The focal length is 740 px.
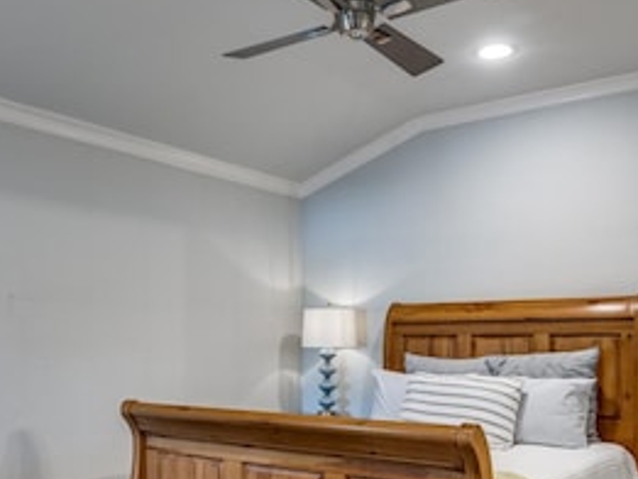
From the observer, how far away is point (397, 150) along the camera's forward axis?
4936 millimetres

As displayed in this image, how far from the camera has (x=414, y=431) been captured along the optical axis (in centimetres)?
222

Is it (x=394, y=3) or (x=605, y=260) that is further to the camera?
(x=605, y=260)

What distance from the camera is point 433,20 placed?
3.50 metres

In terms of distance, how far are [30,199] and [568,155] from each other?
9.50ft

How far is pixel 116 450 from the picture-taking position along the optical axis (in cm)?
385

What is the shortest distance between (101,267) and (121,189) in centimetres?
46

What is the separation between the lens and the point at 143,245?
13.6ft

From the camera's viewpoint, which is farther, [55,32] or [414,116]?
[414,116]

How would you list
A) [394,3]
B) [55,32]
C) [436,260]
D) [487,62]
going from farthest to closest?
[436,260] > [487,62] > [55,32] > [394,3]

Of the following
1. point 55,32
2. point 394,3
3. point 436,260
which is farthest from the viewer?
point 436,260

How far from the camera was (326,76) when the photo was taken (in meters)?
4.05

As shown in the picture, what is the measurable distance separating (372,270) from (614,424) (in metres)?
1.79

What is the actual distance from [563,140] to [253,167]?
1.88 meters

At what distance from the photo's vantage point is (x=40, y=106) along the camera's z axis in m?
3.63

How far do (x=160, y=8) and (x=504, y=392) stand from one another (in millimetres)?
2345

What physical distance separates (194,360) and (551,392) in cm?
205

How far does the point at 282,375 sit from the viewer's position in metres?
5.04

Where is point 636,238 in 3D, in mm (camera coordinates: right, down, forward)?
(1689, 13, 4066)

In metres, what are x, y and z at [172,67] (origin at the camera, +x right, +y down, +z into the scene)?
(-0.70, -0.79, 3.59)

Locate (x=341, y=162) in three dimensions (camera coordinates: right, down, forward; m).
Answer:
(0.14, -0.50, 5.13)

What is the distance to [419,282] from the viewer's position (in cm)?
473

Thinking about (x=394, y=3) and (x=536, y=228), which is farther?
(x=536, y=228)
